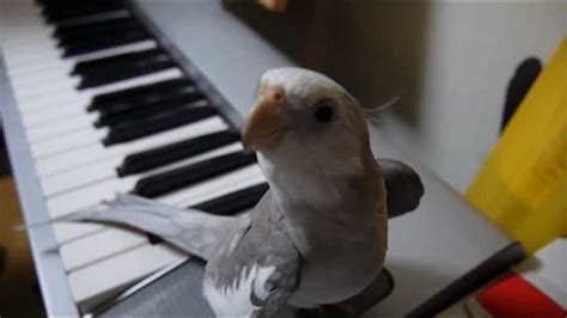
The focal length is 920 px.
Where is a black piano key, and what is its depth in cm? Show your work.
Position in the image: (191, 173)
Endpoints: (133, 191), (255, 156)
Size in the image = √((255 − 133)² + (191 − 156)²) = 127 px
Actual size ≈ 7.5 cm
Distance from the camera = focal length × actual size / size in the image = 920 × 7.5 / 127 = 54.3 cm
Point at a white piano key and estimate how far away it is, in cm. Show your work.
Position in the image: (128, 184)
Endpoints: (47, 203), (260, 172)
Size in the image = √((260 − 47)² + (203 − 172)²) = 215 px
Actual size ≈ 12.5 cm
Distance from the camera = focal length × actual size / size in the image = 920 × 12.5 / 215 = 53.5 cm
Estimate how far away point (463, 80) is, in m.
0.651
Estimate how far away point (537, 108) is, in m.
0.557
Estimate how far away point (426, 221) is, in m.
0.484
